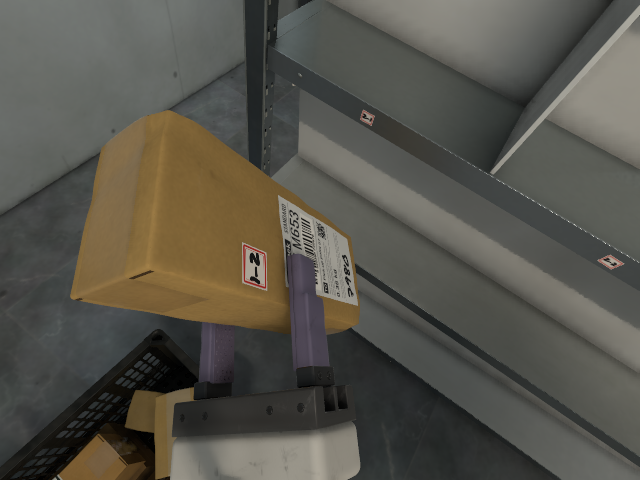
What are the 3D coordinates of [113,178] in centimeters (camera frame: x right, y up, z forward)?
(-11.3, 3.4, 18.7)

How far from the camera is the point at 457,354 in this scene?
3.826ft

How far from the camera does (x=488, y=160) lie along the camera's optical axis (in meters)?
0.483

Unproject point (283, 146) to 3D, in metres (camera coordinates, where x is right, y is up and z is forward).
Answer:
(-0.169, 0.434, 1.583)

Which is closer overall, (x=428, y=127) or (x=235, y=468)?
(x=235, y=468)

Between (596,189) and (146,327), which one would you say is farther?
(146,327)

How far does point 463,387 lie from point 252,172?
1.150 meters

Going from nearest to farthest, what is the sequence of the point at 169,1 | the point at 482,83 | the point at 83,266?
the point at 83,266, the point at 482,83, the point at 169,1

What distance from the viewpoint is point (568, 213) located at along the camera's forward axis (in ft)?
1.499

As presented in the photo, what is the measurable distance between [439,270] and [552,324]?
30.2 cm

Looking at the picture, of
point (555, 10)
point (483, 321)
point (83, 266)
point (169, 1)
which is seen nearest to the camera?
point (83, 266)

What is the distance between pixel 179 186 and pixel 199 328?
1061mm

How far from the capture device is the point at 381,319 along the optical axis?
1.184 meters

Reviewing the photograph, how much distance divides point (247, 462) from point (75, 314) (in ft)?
3.850

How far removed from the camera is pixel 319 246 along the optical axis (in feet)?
0.936

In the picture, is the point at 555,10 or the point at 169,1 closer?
the point at 555,10

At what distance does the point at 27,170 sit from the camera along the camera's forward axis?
3.926ft

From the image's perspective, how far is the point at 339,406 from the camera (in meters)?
0.207

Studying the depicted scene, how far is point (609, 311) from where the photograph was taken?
0.742 m

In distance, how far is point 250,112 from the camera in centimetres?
66.0

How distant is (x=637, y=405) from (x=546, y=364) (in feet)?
0.714

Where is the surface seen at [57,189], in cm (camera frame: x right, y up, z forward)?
(-99.3, 19.1, 129.1)

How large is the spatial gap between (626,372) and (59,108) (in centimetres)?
182.8
